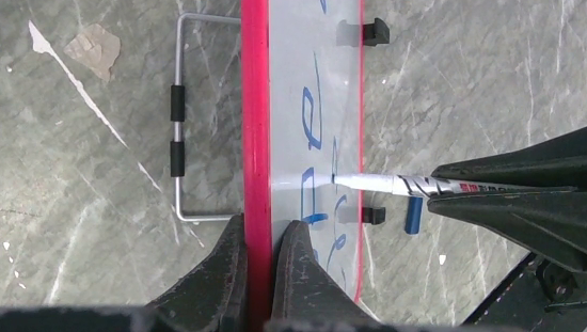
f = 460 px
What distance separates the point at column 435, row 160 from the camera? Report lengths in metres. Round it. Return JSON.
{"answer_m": 0.44}
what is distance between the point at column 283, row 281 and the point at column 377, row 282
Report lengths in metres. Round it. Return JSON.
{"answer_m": 0.35}
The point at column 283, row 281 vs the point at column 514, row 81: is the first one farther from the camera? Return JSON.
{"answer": false}
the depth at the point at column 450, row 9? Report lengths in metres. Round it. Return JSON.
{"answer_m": 0.44}
